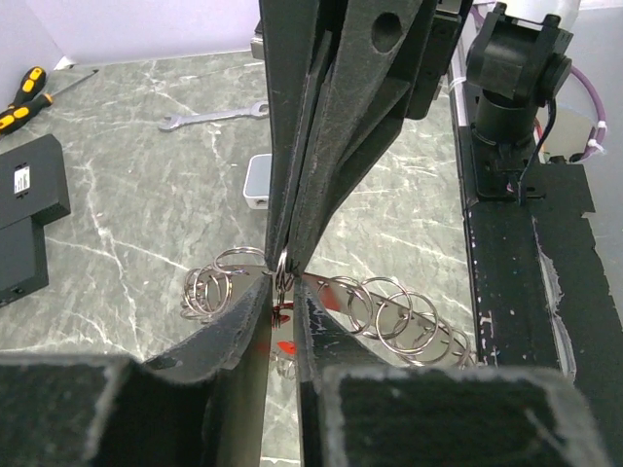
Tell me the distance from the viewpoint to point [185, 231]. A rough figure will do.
0.50 m
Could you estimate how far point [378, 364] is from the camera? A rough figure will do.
0.08 m
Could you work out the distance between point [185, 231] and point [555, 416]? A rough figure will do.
0.50 m
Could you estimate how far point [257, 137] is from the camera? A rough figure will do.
0.58 m
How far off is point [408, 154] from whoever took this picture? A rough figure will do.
0.52 m
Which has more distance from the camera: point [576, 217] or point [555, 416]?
Point [576, 217]
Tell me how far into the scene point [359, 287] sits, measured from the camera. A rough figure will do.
0.42 m
